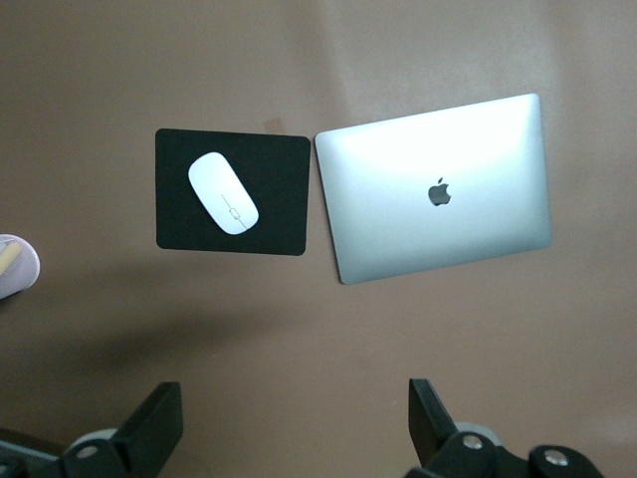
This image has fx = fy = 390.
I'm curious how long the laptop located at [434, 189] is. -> 11.9 inches.
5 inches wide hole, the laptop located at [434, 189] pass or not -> No.
